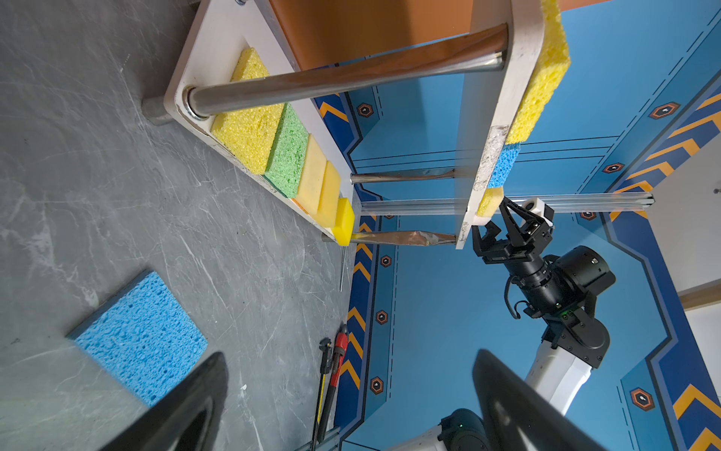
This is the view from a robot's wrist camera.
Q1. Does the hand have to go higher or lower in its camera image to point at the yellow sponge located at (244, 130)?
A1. Up.

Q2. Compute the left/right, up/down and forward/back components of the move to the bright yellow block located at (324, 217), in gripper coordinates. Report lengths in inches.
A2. Left 2 inches, then down 5 inches, then forward 15 inches.

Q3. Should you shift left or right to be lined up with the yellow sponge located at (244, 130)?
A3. Left.

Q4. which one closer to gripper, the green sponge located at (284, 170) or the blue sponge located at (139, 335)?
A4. The blue sponge.

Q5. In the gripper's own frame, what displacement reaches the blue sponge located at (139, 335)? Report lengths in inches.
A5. Left 8 inches, then down 5 inches, then forward 5 inches.

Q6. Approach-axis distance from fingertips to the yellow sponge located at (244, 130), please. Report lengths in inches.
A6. 10 inches.

